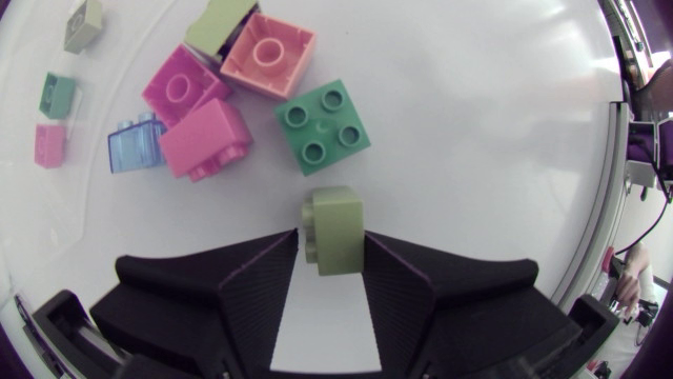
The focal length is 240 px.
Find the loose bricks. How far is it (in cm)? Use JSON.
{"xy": [210, 137], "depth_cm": 8.2}
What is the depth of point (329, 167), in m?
0.12
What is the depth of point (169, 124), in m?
0.09
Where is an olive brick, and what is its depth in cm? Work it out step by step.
Position in the image: (335, 215)
Opposite edges: (304, 232), (363, 229)
Span in the image = √((363 - 304)² + (232 - 229)²) = 59 px
True span ≈ 2.2 cm
Distance from the camera = focal length · true span / span in the image = 240 · 2.2 / 59 = 8.9 cm
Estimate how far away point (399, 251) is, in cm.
6.8
